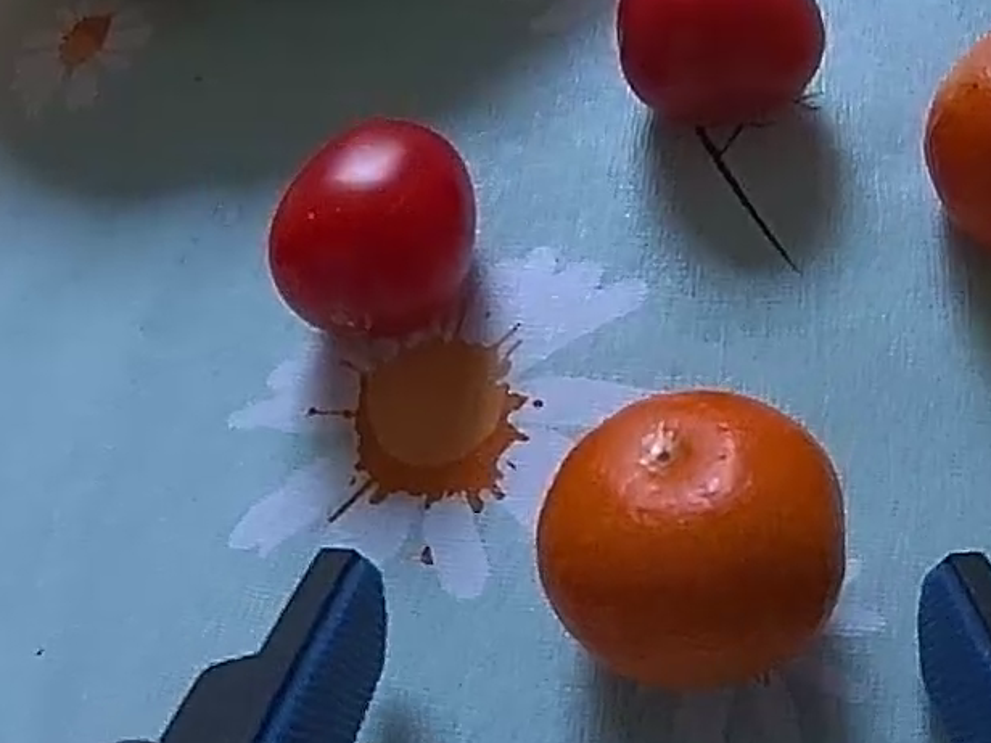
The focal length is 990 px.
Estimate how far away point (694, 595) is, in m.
0.101
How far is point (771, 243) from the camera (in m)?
0.152
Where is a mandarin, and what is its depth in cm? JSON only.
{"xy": [692, 536], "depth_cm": 10.2}
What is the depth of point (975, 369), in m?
0.139
